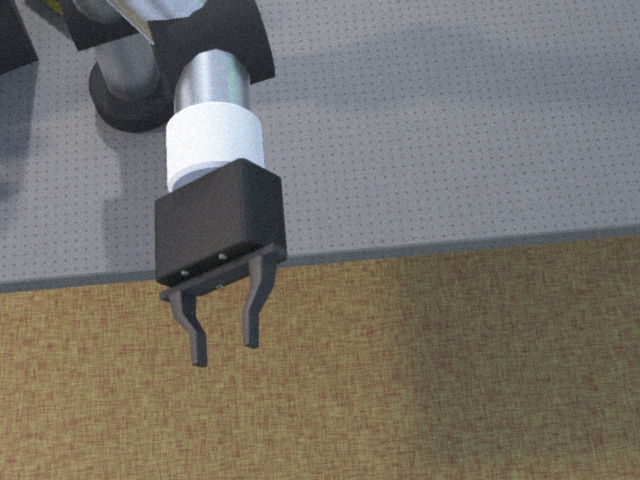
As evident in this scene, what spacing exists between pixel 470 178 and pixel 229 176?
0.42 metres

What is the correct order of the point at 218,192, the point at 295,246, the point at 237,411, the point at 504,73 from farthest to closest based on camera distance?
the point at 237,411, the point at 504,73, the point at 295,246, the point at 218,192

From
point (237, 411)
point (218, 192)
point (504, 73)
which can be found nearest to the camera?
point (218, 192)

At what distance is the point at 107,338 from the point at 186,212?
119.7cm

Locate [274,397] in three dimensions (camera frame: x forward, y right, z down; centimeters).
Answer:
(175.8, -8.1, 27.9)

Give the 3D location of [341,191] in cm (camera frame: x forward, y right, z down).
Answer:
(100.8, 2.2, -4.9)

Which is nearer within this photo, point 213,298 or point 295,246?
point 295,246

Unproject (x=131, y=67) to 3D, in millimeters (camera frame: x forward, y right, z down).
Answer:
(961, -183, -167)

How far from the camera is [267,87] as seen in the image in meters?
1.06

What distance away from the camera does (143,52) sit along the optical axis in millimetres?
958

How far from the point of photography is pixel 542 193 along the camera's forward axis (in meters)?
1.00

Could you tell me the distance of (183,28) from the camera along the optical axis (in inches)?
27.65

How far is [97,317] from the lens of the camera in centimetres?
182.2

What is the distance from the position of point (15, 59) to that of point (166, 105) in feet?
0.60

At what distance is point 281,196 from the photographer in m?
0.67

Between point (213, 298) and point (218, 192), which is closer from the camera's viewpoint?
point (218, 192)

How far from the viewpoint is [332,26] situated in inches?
42.81

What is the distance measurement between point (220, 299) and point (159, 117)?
0.84m

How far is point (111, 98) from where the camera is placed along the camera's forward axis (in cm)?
101.5

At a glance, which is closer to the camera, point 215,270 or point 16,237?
point 215,270

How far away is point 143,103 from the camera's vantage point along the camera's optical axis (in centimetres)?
101.2

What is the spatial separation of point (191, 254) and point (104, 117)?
0.43 m

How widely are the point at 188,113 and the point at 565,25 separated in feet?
1.84
